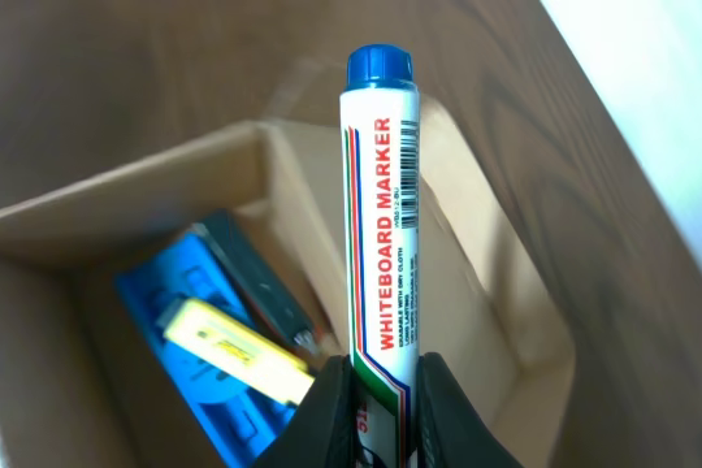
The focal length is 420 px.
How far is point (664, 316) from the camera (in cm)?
35.2
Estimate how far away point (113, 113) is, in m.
0.285
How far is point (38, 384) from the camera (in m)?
0.185
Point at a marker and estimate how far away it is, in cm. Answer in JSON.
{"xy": [380, 98], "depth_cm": 7.3}
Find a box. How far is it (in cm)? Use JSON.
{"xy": [82, 407], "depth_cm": 20.9}
